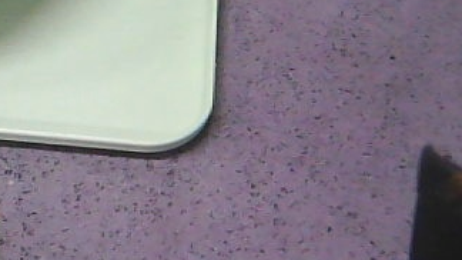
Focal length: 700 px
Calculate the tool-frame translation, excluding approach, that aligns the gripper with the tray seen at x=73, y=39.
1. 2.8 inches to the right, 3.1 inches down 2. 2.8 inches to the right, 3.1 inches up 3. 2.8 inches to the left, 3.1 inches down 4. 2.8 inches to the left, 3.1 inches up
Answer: 3.
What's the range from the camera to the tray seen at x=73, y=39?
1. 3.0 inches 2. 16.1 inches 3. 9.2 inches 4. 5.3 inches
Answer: 2.
